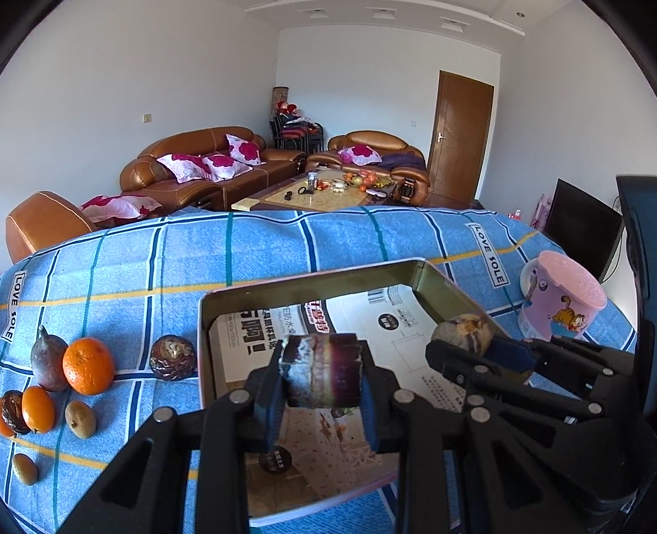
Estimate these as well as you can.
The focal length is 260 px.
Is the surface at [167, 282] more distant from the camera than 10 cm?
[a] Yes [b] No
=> a
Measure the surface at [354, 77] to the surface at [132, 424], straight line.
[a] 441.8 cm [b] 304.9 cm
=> a
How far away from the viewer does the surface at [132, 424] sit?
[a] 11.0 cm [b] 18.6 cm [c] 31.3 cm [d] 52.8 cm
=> a
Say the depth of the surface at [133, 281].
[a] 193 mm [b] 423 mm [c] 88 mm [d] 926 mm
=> a
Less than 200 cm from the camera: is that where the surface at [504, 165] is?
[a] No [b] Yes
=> a
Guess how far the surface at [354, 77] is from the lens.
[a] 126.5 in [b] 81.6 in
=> a
